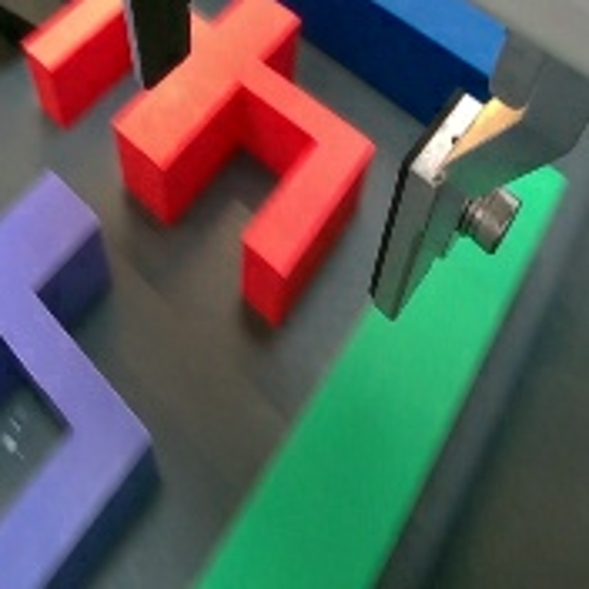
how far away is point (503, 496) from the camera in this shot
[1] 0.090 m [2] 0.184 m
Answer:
[2]
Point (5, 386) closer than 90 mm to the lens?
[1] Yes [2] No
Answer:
[2]
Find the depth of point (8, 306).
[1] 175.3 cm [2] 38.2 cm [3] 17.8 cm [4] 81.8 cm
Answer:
[3]
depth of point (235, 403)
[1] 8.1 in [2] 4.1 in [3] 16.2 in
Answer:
[1]
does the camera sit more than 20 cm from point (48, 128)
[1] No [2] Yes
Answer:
[2]
